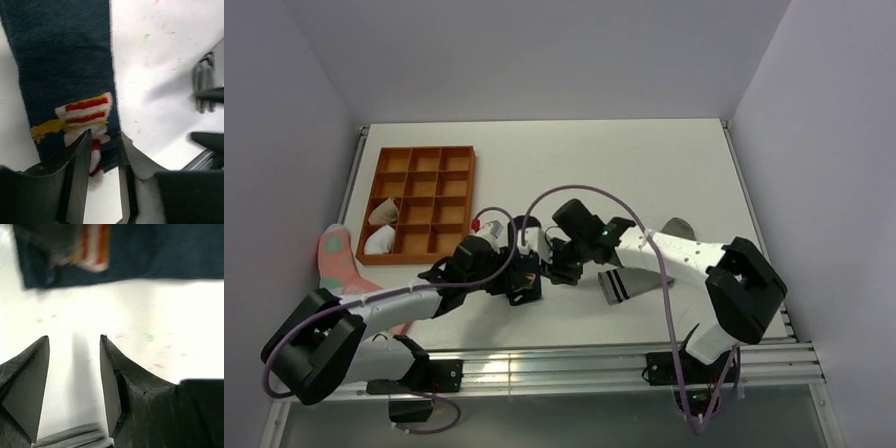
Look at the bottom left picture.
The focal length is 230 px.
1. Approach-axis distance from fingertips to the navy sock at (168, 235), please. Roughly is fine.
9 centimetres
2. Must the jaws be moved left so they line up with the navy sock at (168, 235)?
no
